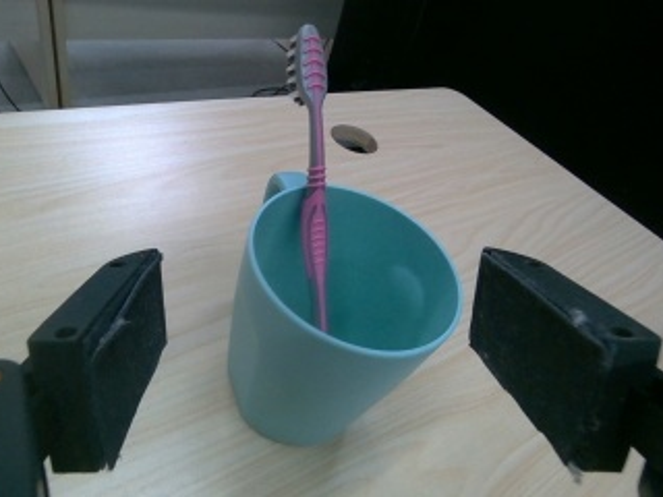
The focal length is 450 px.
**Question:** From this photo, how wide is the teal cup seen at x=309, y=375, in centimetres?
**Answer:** Around 7.4 centimetres, I'd say.

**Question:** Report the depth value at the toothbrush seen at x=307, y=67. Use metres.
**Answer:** Estimated at 0.180 metres.

